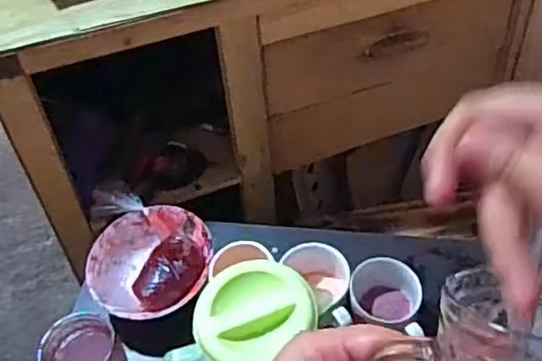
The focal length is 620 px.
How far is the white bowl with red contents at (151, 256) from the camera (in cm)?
78.3
